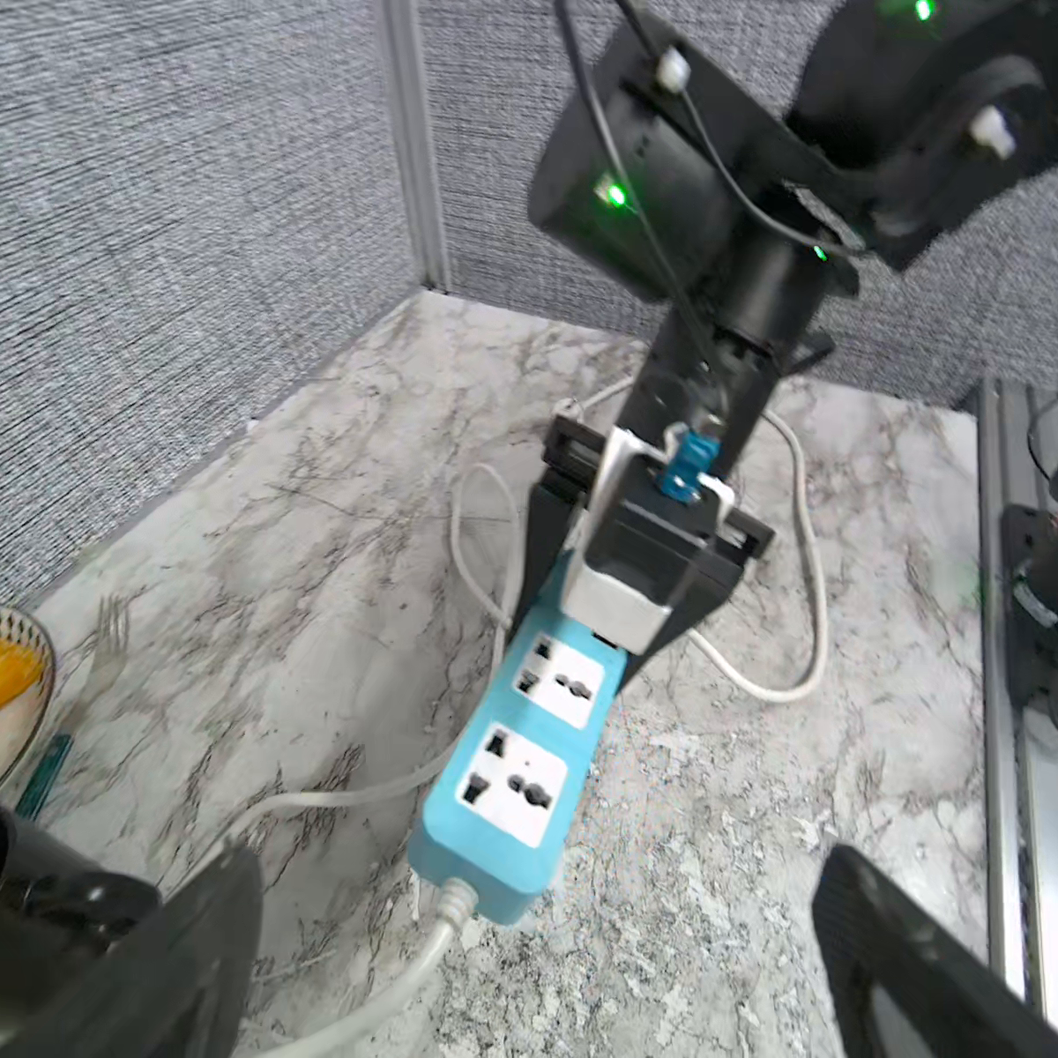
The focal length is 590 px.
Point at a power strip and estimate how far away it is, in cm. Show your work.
Pixel: (502, 799)
Opposite edges: (477, 709), (588, 769)
Size in pixels = √((588 − 477)² + (769 − 709)²) = 126 px
True size ≈ 4.4 cm
Depth = focal length × true size ÷ size in pixels = 590 × 4.4 ÷ 126 = 20.6 cm
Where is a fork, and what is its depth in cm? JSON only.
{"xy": [115, 607], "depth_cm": 48.3}
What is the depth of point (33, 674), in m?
0.407
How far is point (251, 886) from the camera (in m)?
0.092
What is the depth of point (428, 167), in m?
0.777
